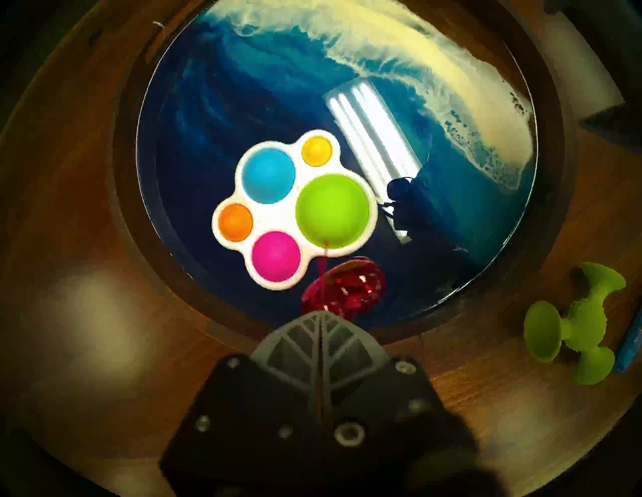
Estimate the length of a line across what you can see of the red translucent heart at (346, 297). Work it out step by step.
True size ≈ 3.4 cm
Edge pixels: (329, 270), (357, 314)
Apparent size = √((357 - 329)² + (314 - 270)²) = 52 px
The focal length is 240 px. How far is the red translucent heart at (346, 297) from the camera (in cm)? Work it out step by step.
Depth = focal length · true size / apparent size = 240 · 3.4 / 52 = 15.7 cm
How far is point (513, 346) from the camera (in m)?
0.197
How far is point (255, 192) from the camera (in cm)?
20.6
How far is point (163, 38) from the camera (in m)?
0.217
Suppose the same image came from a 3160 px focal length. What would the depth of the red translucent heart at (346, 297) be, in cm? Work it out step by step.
Depth = focal length · true size / apparent size = 3160 · 3.4 / 52 = 206.6 cm
